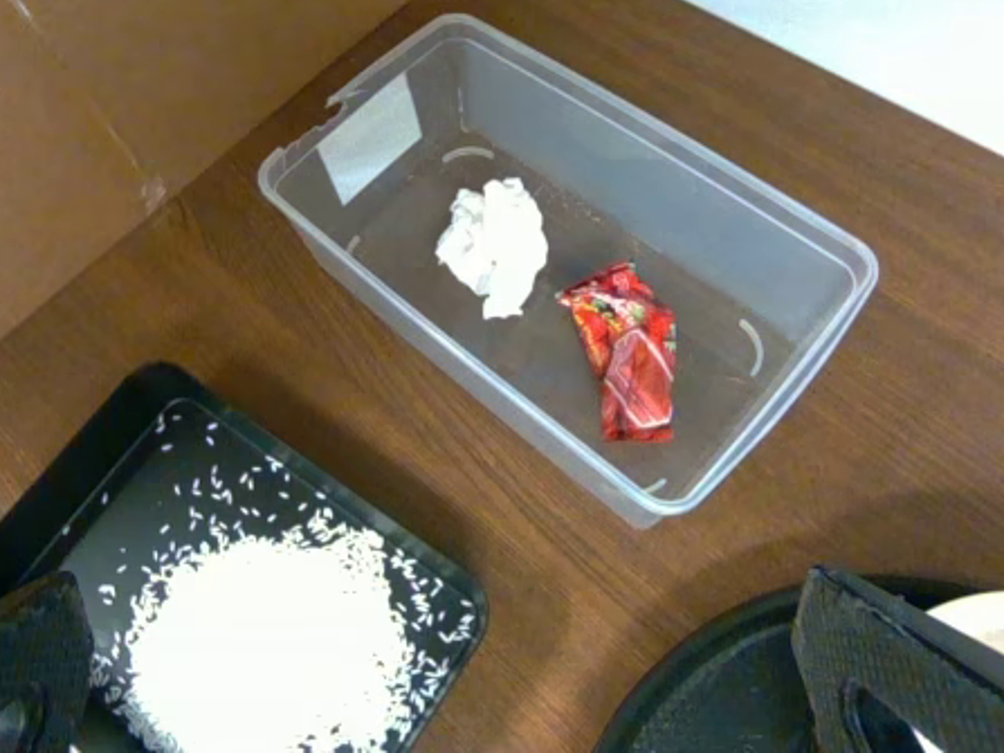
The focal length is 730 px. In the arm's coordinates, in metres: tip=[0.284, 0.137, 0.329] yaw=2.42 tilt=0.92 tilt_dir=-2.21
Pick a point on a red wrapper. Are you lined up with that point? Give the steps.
Red wrapper: at (621, 349)
Where the gripper would land, going straight down: (512, 688)
Gap right in the image ≈ 0.070 m
Gap up in the image ≈ 0.184 m
Image right, in the arm's axes = (cos(yaw), sin(yaw)) = (cos(2.42), sin(2.42)) = (-0.751, 0.661)
Image up, in the arm's axes = (-sin(yaw), cos(yaw)) = (-0.661, -0.751)
Move = gap right × image right + gap up × image up = 0.070 × (-0.751, 0.661) + 0.184 × (-0.661, -0.751) = (-0.174, -0.092) m
Target = tip + move = (0.284, 0.137) + (-0.174, -0.092) = (0.110, 0.045) m
Length of the move = √((-0.174)² + (-0.092)²) = 0.197 m
Lined up (within 0.02 m)? 0.197 ≥ 0.02, so no
